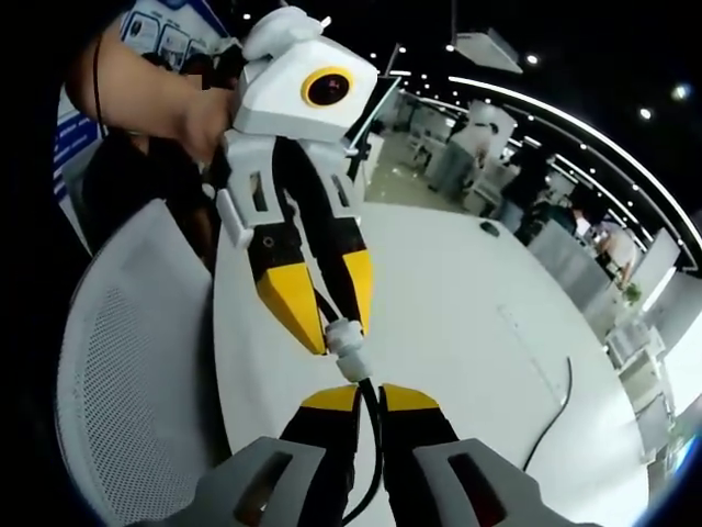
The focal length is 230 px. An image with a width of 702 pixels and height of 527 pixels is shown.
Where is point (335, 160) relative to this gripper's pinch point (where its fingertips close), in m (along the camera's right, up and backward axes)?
(-0.021, 0.135, -0.012)

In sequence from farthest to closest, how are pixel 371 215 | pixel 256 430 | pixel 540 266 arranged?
pixel 540 266, pixel 371 215, pixel 256 430

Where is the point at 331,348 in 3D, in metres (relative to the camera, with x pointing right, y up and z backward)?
(-0.015, -0.037, -0.110)

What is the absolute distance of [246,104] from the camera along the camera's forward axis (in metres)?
0.08

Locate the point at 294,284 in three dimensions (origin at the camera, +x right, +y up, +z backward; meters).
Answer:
(-0.031, -0.005, -0.104)

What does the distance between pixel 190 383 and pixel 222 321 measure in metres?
0.10

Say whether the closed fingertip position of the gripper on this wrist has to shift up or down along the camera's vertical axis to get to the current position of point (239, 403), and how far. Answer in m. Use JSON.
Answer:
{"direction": "down", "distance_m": 0.088}

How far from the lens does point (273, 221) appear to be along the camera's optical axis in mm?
104

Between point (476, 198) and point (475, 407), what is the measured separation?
3120 mm

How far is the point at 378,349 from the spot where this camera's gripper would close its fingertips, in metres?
0.21

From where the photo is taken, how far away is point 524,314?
50.9 centimetres

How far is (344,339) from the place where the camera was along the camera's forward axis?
0.355 ft

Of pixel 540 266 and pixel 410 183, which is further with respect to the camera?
pixel 410 183

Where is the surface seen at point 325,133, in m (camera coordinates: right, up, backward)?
(-0.022, 0.086, -0.123)

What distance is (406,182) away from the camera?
135.62 inches

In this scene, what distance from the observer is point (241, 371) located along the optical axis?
24.0cm

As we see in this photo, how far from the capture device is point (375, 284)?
0.42 meters

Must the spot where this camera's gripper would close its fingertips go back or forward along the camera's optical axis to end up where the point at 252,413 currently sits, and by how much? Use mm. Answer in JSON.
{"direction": "forward", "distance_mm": 83}

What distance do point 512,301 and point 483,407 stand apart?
357 mm

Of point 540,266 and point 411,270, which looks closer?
point 411,270

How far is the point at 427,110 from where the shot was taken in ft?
14.36

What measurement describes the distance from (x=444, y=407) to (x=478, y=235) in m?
0.68

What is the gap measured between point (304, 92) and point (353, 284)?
0.11 m

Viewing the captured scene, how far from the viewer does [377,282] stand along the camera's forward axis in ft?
1.42

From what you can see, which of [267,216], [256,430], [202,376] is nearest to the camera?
[267,216]

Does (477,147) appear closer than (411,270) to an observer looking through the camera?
No

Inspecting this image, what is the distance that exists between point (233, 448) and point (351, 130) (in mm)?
703
